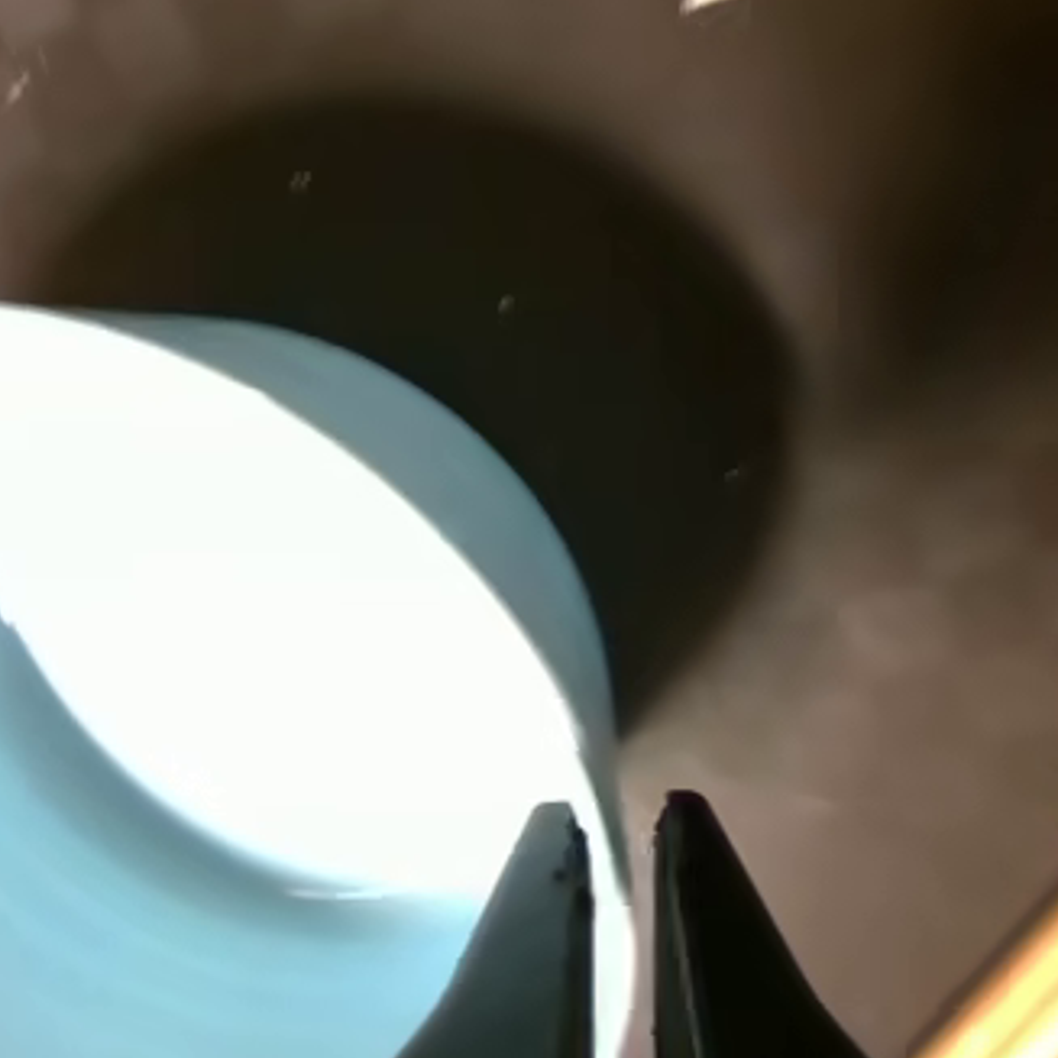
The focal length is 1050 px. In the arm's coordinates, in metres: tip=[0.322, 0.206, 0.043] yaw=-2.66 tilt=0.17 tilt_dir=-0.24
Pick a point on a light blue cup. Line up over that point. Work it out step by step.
Light blue cup: pixel (111, 700)
Where the gripper would land: (685, 639)
Gap right in the image ≈ -0.084 m
Gap up in the image ≈ -0.015 m
Image right, in the arm's axes = (cos(yaw), sin(yaw)) = (cos(-2.66), sin(-2.66)) = (-0.886, -0.463)
Image up, in the arm's axes = (-sin(yaw), cos(yaw)) = (0.463, -0.886)
Move = gap right · image right + gap up · image up = -0.084 · (-0.886, -0.463) + (-0.015) · (0.463, -0.886) = (0.067, 0.052) m
Target = tip + move = (0.322, 0.206) + (0.067, 0.052) = (0.389, 0.258) m
Length of the move = √(0.067² + 0.052²) = 0.085 m
Lined up before moving (within 0.02 m)? 0.085 ≥ 0.02, so no
